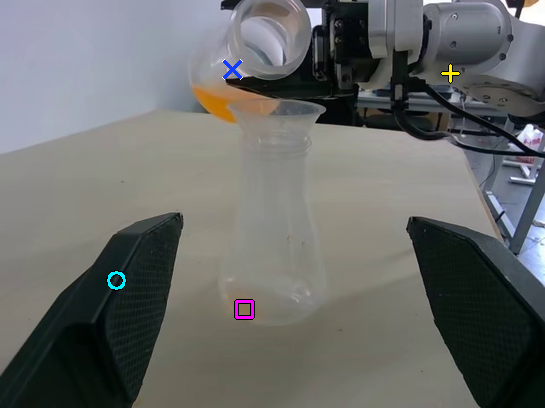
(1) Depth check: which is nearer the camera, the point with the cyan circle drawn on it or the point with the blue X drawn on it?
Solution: the point with the cyan circle drawn on it
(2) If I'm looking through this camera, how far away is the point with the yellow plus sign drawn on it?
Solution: 9.8 inches
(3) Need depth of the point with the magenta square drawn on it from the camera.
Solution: 9.9 inches
